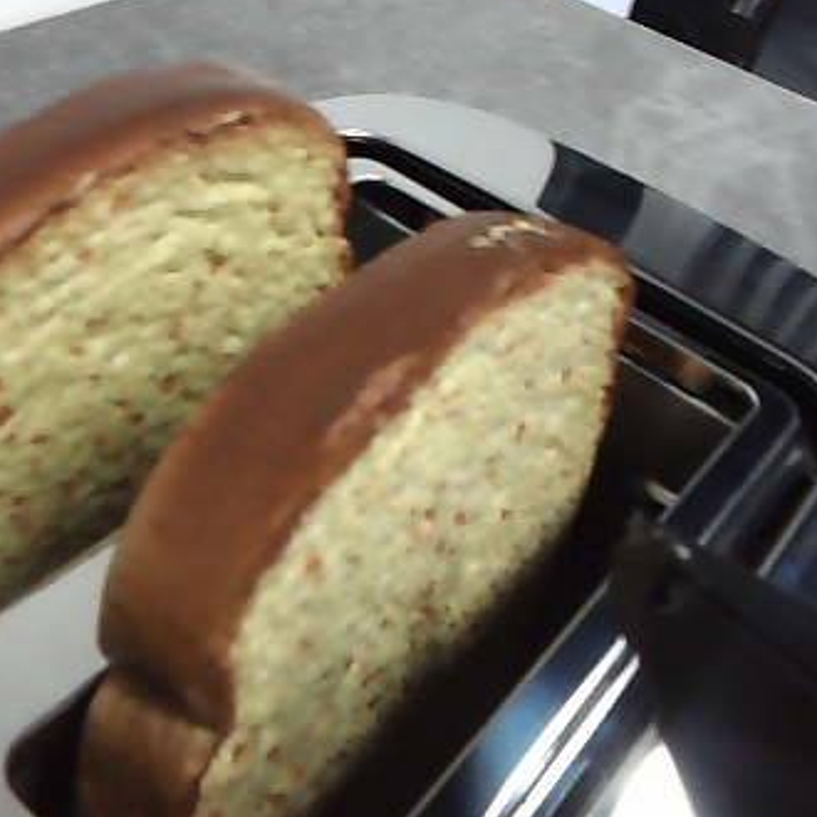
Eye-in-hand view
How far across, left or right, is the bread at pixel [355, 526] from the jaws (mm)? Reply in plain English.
I'd say 8 mm right.
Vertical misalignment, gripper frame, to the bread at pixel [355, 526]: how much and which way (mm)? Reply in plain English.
Shift 6 mm up to line up.
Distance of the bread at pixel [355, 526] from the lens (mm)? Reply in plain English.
It's 127 mm away.
